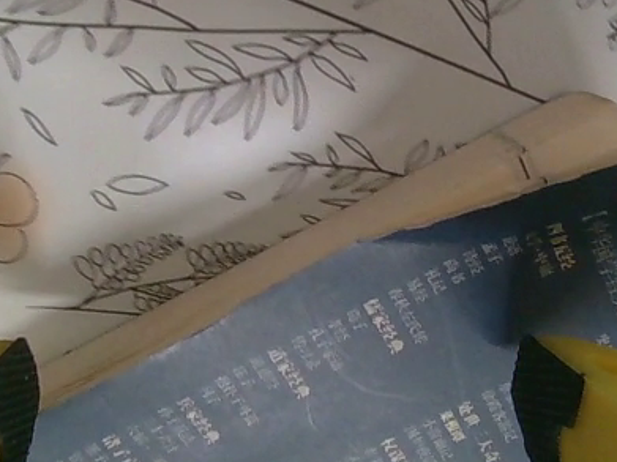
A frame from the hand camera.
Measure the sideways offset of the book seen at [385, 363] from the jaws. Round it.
Probably 2 cm right.
